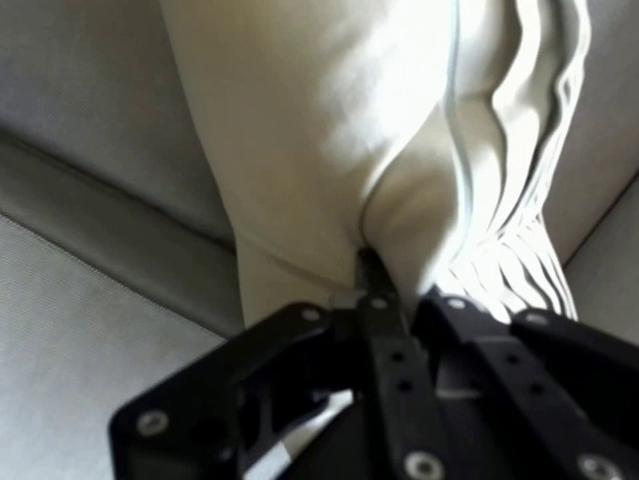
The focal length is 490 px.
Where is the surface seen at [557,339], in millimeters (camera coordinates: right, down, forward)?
(55, 23, 116)

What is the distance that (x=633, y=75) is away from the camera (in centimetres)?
42.9

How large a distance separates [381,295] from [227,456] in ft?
0.206

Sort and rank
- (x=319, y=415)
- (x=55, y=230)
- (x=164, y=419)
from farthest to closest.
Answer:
(x=55, y=230), (x=319, y=415), (x=164, y=419)

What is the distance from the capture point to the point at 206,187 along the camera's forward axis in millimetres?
402

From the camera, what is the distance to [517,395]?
89 millimetres

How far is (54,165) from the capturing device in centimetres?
37.6

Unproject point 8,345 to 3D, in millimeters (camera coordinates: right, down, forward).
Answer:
(-207, 70, 314)

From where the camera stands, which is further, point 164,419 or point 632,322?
point 632,322

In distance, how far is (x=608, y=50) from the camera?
41.9 cm

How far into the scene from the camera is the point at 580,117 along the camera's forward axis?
0.432 m

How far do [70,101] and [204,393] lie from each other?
0.348m

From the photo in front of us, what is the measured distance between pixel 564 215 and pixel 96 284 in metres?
0.396

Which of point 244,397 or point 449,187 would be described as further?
point 449,187

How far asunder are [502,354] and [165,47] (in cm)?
35.1

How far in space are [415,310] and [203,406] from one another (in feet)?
0.248

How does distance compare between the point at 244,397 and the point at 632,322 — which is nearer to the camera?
the point at 244,397

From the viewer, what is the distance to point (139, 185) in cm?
39.3

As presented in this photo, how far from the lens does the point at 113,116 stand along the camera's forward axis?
0.373 meters

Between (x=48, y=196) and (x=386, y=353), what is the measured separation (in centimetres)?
32.0

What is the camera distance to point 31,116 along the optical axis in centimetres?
36.3

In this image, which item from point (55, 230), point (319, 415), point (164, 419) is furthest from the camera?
point (55, 230)

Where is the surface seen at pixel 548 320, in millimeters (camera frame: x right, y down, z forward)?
(55, 19, 122)
